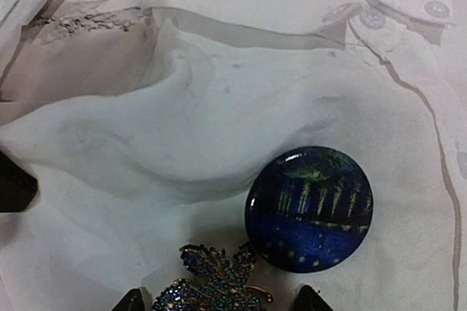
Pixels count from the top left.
### Pick the brooch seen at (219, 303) as your reference: is the round dark blue disc to the left or to the right in the frame?
Right

### To get to the brooch, what vertical direction in the photo does the round dark blue disc need to move in?
Down

